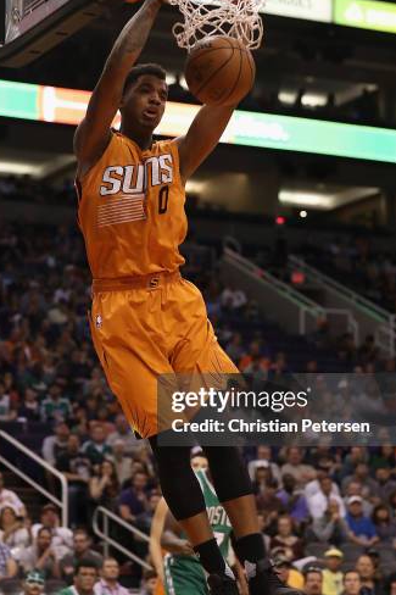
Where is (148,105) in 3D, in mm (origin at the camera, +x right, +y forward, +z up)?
(-212, 5480, 815)

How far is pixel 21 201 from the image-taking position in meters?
25.0

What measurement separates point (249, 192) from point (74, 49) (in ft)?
42.3

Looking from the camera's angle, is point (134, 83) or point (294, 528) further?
point (294, 528)

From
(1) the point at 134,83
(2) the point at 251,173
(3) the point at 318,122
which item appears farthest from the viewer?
(2) the point at 251,173

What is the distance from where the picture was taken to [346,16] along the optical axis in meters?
21.8

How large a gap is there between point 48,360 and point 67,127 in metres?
5.81

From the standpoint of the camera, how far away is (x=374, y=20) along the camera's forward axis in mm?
22169

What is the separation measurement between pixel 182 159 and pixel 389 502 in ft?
31.5

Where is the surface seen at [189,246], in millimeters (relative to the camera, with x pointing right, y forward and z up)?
(-161, 24418, 956)

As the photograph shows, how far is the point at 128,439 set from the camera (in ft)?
47.2

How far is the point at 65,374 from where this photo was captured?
53.5ft

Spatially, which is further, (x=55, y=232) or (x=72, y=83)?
(x=55, y=232)

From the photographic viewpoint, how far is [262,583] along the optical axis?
16.7 ft

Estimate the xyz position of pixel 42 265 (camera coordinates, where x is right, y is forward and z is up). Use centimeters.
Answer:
(-249, 2065, 52)

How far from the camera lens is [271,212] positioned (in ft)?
94.3

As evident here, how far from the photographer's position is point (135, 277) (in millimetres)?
5468

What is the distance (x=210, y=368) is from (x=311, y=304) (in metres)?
18.2

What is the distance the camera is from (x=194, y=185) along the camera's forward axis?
30371 millimetres

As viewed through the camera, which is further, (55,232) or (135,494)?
(55,232)

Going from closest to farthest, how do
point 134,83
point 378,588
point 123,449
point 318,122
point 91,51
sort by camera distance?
point 134,83
point 378,588
point 123,449
point 91,51
point 318,122

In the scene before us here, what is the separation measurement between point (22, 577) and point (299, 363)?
9561mm

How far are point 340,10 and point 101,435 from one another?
416 inches
